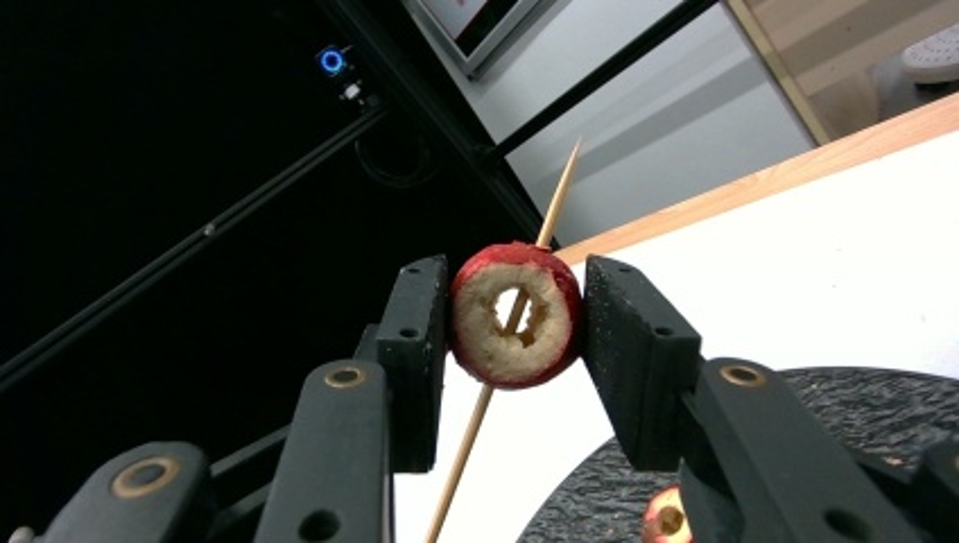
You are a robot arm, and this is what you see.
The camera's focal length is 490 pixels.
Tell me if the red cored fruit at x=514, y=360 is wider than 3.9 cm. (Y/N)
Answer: N
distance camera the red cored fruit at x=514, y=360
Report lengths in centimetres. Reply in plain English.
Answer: The estimated depth of the red cored fruit at x=514, y=360 from the camera is 9.6 cm.
